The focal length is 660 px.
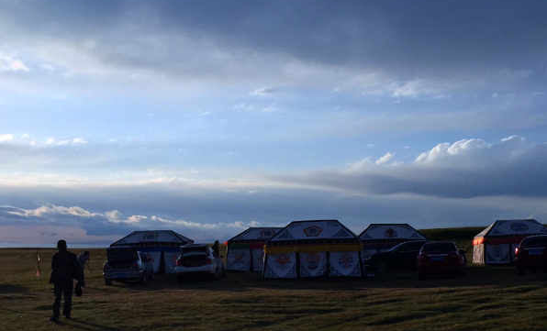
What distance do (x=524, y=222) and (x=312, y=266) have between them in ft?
44.8

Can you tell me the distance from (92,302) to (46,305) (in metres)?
1.43

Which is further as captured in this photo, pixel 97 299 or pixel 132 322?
pixel 97 299

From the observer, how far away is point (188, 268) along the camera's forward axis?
32230 millimetres

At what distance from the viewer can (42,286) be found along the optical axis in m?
34.8

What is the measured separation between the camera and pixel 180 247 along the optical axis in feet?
132

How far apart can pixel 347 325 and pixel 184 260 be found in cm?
1859

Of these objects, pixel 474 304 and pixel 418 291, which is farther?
pixel 418 291

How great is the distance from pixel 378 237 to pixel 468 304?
2239 centimetres

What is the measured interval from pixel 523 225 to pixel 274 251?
49.2ft

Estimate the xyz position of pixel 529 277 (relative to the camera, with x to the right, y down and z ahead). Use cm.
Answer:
(1023, 450, 2568)

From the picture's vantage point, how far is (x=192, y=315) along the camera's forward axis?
17799mm

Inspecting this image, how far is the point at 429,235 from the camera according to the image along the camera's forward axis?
7628 centimetres

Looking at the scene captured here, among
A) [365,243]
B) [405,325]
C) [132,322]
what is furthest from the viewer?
[365,243]

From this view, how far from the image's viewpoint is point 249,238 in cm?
3966

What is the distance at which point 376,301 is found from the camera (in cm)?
1959

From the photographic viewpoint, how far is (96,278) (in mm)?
38393

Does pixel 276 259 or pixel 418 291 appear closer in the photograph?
pixel 418 291

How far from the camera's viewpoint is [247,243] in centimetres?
3945

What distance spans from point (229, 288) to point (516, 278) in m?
11.7

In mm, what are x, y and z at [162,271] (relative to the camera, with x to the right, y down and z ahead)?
(-6569, 6394, 40012)

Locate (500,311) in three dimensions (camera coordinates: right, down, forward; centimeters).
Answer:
(550, 355, 1559)

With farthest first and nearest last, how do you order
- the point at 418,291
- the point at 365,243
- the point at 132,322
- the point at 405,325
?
1. the point at 365,243
2. the point at 418,291
3. the point at 132,322
4. the point at 405,325
